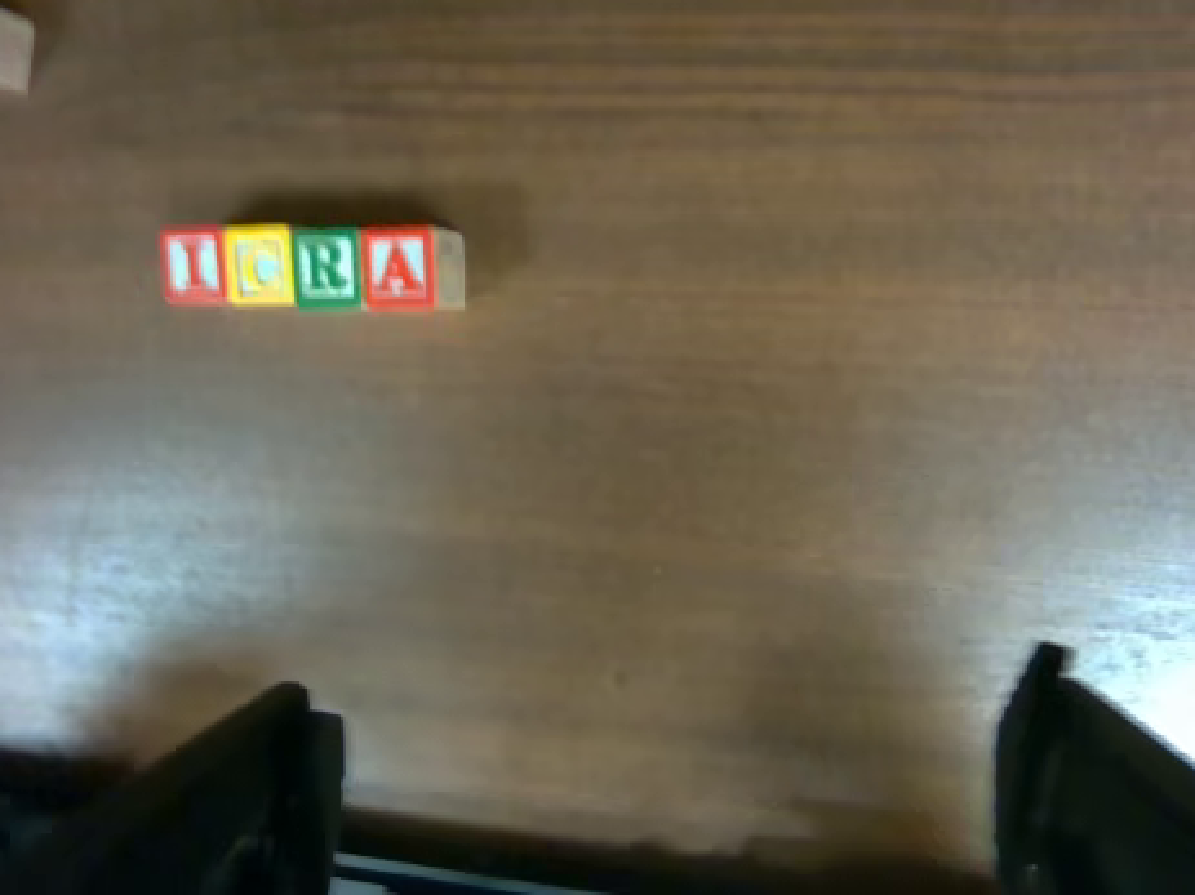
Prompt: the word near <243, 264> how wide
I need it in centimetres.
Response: 3.0 cm

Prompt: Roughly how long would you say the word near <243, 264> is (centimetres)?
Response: 12.5 cm

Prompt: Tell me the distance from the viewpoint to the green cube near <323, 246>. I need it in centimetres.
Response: 32.7 cm

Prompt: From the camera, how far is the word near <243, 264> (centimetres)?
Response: 33.5 cm

